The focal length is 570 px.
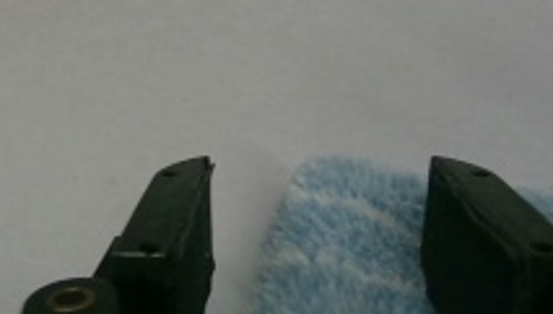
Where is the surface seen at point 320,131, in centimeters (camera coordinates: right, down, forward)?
(1.1, -0.6, 13.6)

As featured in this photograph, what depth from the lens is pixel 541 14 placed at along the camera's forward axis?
152mm

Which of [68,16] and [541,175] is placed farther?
[68,16]

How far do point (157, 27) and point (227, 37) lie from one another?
20mm

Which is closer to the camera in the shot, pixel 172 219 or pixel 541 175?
pixel 172 219

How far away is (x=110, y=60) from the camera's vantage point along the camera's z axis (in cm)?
14.8

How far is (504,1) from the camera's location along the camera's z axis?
0.15m

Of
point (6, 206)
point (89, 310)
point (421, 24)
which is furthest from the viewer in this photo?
point (421, 24)

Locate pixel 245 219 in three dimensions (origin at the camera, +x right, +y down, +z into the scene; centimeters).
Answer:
(-0.7, 1.4, 12.6)

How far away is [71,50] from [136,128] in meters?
0.03

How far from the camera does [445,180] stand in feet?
0.29

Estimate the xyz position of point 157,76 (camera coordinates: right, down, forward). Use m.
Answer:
(-0.031, -0.021, 0.145)

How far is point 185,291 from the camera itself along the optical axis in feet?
0.24

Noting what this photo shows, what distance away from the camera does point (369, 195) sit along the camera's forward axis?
10.5 cm

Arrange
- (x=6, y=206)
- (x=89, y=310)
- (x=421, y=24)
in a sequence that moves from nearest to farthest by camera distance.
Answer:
(x=89, y=310) < (x=6, y=206) < (x=421, y=24)

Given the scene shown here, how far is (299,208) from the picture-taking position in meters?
0.10

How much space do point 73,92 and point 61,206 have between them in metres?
0.03

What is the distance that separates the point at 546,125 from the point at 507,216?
0.07 metres

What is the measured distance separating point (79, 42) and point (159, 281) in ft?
0.34

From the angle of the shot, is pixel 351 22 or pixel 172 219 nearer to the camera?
pixel 172 219

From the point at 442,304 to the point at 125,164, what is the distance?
7.9 cm

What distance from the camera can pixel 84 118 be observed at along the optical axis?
0.14m

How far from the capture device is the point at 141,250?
71 mm
